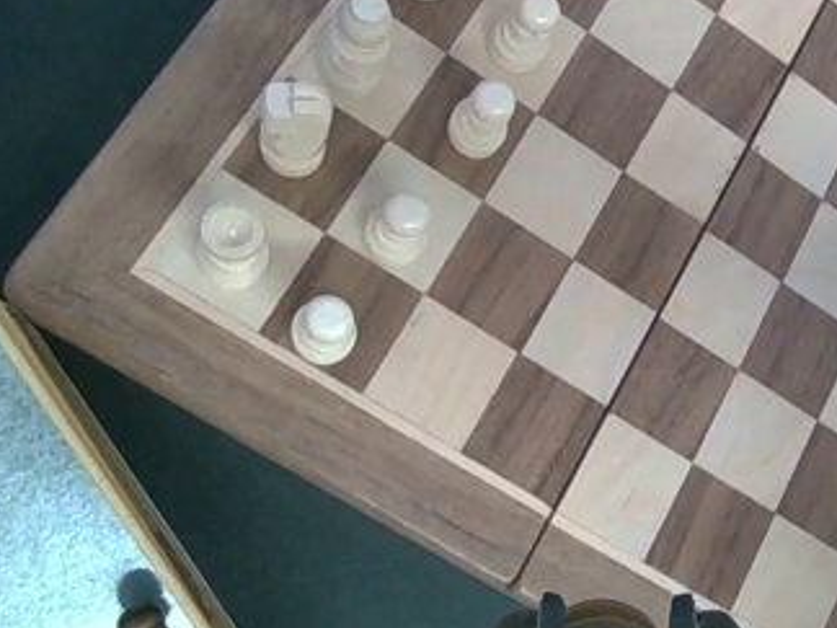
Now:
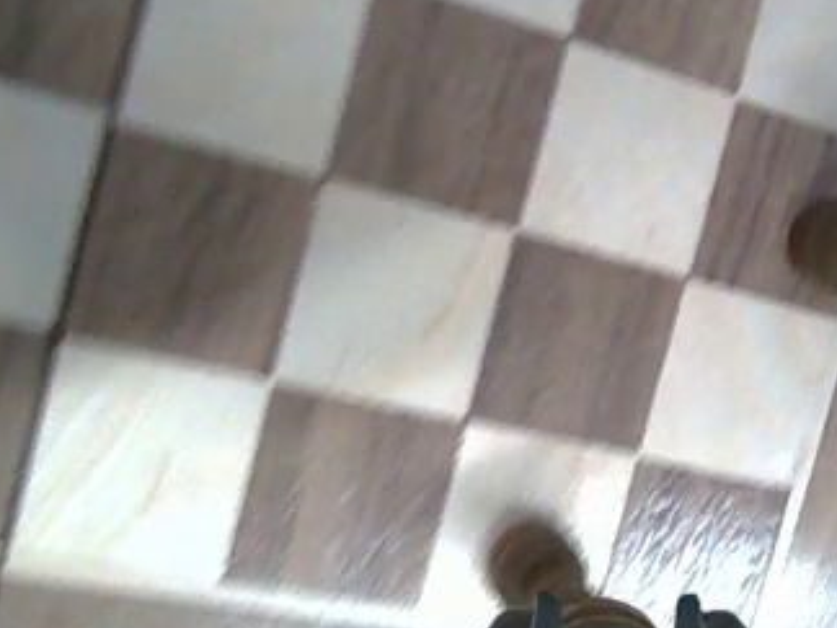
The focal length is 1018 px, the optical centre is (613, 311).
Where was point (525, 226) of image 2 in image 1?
[821, 419]
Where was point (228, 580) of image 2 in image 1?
[648, 561]
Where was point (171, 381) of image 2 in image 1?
[649, 448]
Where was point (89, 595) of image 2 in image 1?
[583, 548]
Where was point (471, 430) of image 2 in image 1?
[776, 519]
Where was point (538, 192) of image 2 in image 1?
[830, 405]
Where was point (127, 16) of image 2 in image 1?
[676, 274]
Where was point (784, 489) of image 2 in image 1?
out of view
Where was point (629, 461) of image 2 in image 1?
out of view
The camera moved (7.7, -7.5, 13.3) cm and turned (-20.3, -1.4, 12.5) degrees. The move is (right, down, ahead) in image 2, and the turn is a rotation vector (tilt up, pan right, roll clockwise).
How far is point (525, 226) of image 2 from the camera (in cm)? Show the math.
Match in image 1: (821, 419)
Lens distortion: small
Without the rotation = (821, 419) rotated by (20.3, 1.4, -12.5) degrees = (833, 2)
Shift in x = 833 - 525 = 308 px
Pixels from centre = 833 - 613 = 220 px
Depth = (focal length * move right - pixels from centre * move ahead) / shift = (1018 * 7.7 - 220 * 13.3) / 308 = (7838.6 - 2926) / 308 = 4912.6 / 308 = 16.0 cm
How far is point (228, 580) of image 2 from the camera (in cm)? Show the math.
Match in image 1: (648, 561)
Lens distortion: small
Without the rotation = (648, 561) rotated by (20.3, 1.4, -12.5) degrees = (685, 182)
Shift in x = 685 - 228 = 457 px
Pixels from centre = 685 - 613 = 72 px
Depth = (focal length * move right - pixels from centre * move ahead) / shift = (1018 * 7.7 - 72 * 13.3) / 457 = (7838.6 - 957.6) / 457 = 6881 / 457 = 15.1 cm
